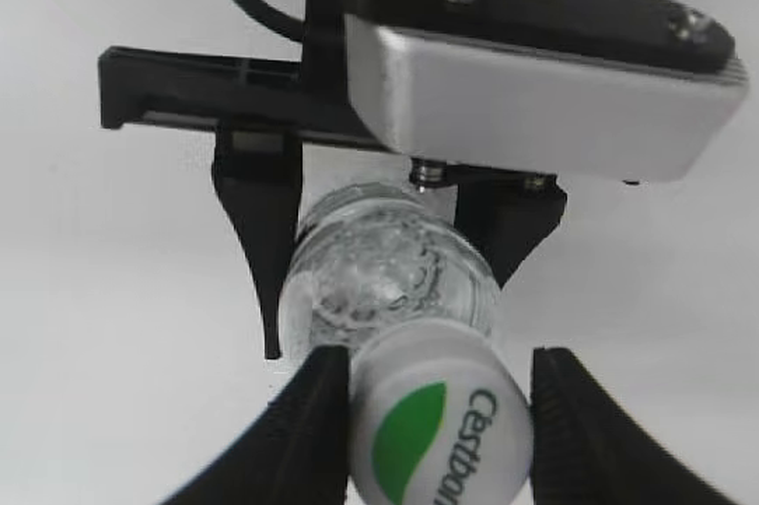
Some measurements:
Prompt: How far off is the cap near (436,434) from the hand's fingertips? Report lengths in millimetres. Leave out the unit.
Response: 17

